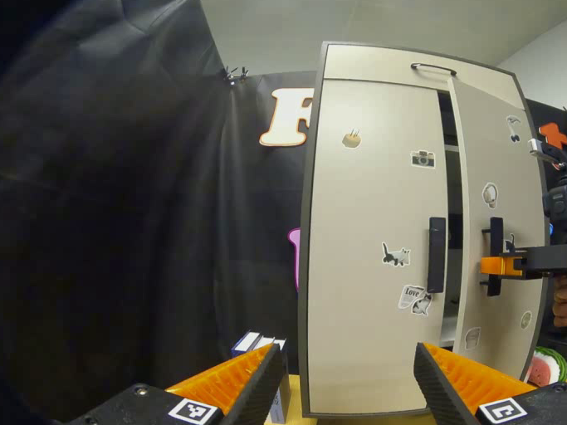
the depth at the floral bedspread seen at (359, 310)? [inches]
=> not in this picture
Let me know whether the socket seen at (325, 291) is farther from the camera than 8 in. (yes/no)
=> not in this picture
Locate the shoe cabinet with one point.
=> (365, 260)
